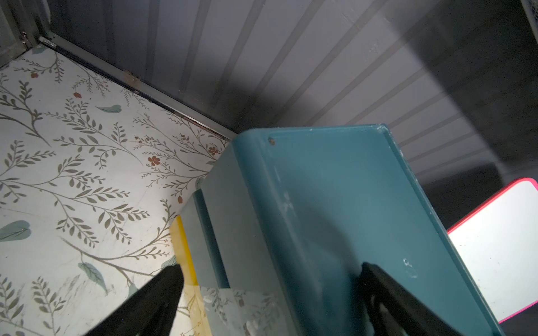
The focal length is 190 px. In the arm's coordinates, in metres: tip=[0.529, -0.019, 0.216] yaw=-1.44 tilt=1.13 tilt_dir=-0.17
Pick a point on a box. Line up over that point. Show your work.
Box: pixel (335, 189)
Where the gripper would land: (268, 273)
Error right in the image ≈ 0.028 m
Error up in the image ≈ 0.040 m
Image right, in the arm's axes = (cos(yaw), sin(yaw)) = (cos(-1.44), sin(-1.44)) = (0.130, -0.991)
Image up, in the arm's axes = (-sin(yaw), cos(yaw)) = (0.991, 0.130)
Move = error right · image right + error up · image up = 0.028 · (0.130, -0.991) + 0.040 · (0.991, 0.130) = (0.043, -0.023) m
Target = tip + move = (0.529, -0.019) + (0.043, -0.023) = (0.572, -0.042) m
Distance to move = √(0.043² + (-0.023)²) = 0.049 m
Already lined up (within 0.02 m)? 0.049 ≥ 0.02, so no
